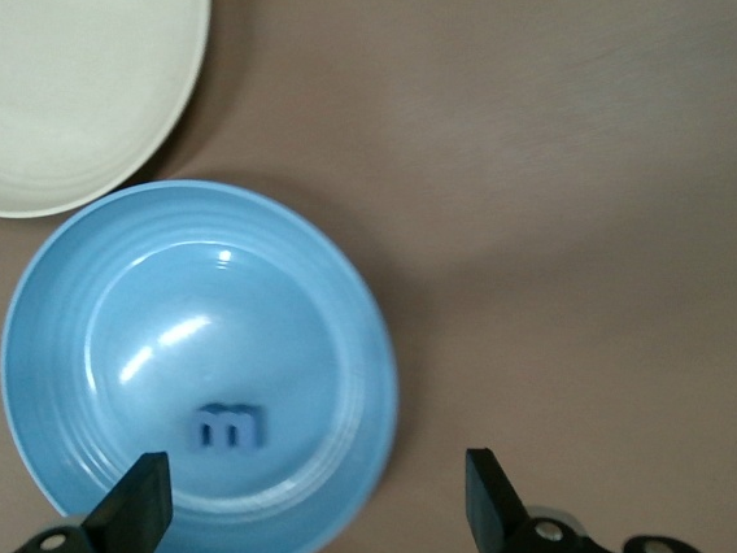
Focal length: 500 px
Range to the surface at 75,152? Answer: around 0.252 m
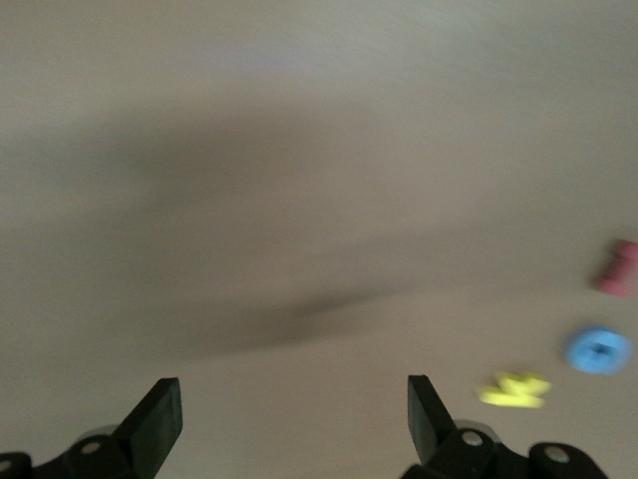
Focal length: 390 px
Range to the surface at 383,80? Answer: around 0.180 m
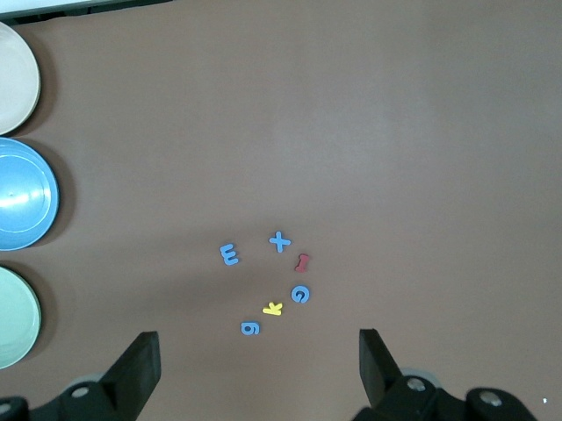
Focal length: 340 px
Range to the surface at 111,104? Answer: around 0.595 m
